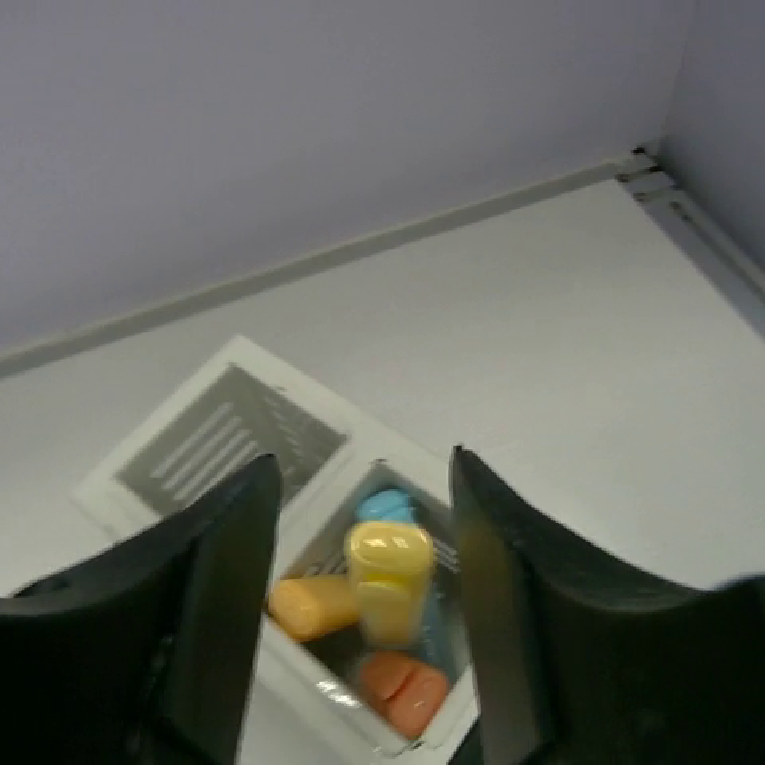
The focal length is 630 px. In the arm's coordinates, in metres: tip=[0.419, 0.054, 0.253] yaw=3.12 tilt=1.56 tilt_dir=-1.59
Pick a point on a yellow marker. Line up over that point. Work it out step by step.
Yellow marker: pixel (391, 557)
Spot straight below the gripper: (452, 696)
Error right in the image ≈ 0.003 m
Error up in the image ≈ -0.013 m (measured in the arm's xy plane; from this camera angle, the point appears above the landing spot)
Image right, in the arm's axes = (cos(yaw), sin(yaw)) = (cos(3.12), sin(3.12)) = (-1.000, 0.022)
Image up, in the arm's axes = (-sin(yaw), cos(yaw)) = (-0.022, -1.000)
Move = error right · image right + error up · image up = 0.003 · (-1.000, 0.022) + (-0.013) · (-0.022, -1.000) = (-0.003, 0.013) m
Goal = tip + move = (0.419, 0.054) + (-0.003, 0.013) = (0.416, 0.067) m
Length of the move = √((-0.003)² + 0.013²) = 0.013 m
Already lined up (within 0.02 m)? 0.013 < 0.02, so yes
